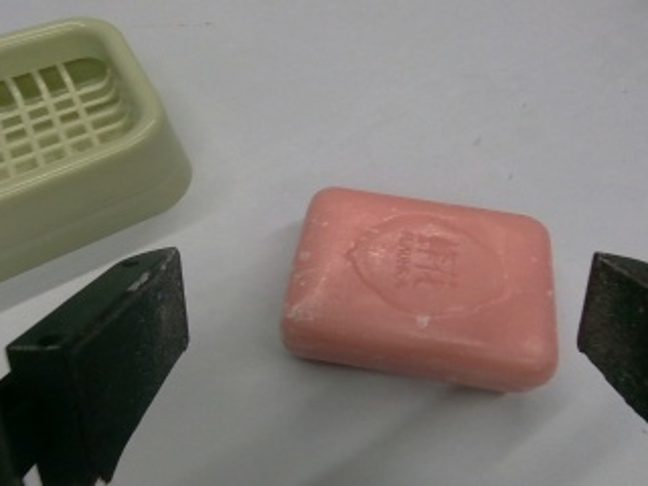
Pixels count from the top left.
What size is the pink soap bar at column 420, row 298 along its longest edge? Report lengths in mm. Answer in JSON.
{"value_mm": 74}
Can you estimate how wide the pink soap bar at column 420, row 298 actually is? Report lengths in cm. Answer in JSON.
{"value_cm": 5.2}
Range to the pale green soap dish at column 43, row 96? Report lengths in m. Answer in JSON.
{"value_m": 0.177}
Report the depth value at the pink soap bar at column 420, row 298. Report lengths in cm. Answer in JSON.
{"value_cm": 12.2}
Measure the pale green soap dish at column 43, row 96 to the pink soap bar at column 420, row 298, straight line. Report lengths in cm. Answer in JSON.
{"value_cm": 17.0}
